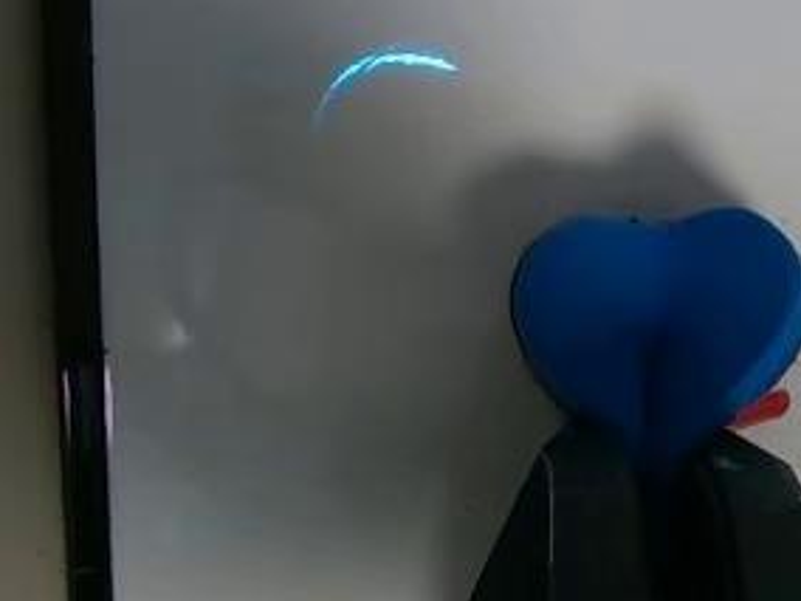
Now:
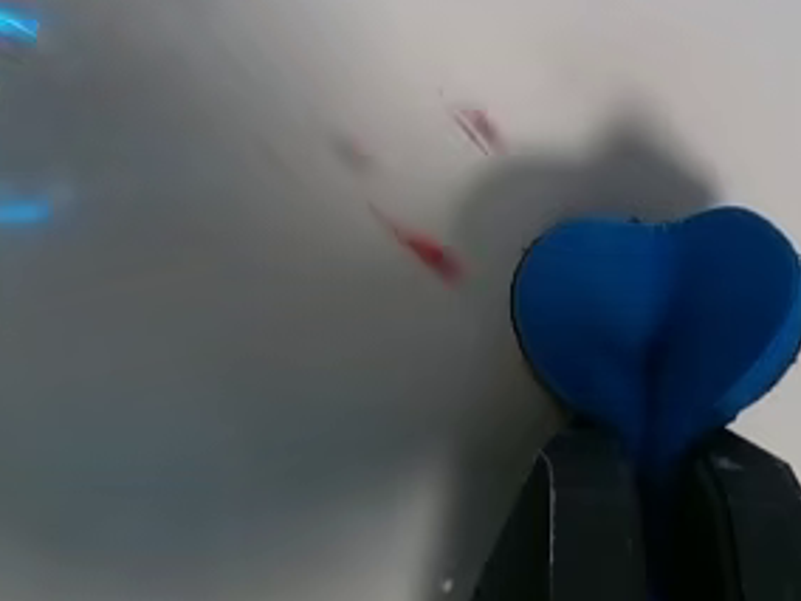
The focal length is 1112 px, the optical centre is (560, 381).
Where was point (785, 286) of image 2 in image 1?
on the gripper
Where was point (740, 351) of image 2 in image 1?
on the gripper
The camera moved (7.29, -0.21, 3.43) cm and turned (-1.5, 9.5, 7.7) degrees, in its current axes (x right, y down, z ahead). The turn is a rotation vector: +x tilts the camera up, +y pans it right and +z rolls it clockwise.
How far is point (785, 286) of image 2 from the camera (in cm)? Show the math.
In image 1: it moves with the camera, so can't triangulate
Depth by eye ≈ 11.9 cm
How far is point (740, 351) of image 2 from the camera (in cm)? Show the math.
In image 1: it moves with the camera, so can't triangulate
Depth by eye ≈ 11.8 cm
